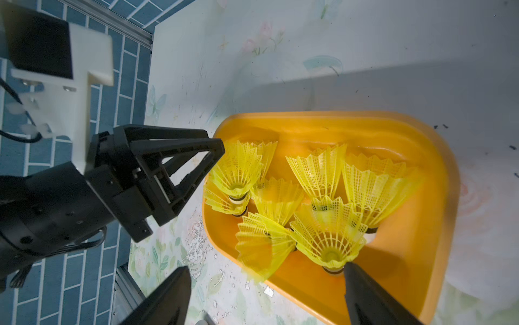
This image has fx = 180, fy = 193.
distance, fingertips to the blurred shuttlecock at column 261, row 248: 4.8 in.
